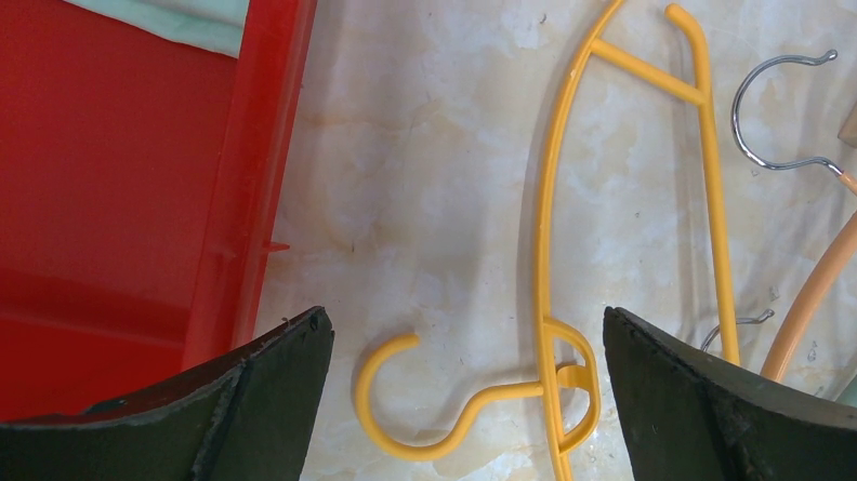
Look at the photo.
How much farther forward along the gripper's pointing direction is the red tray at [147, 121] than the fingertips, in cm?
10 cm
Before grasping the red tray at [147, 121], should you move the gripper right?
no
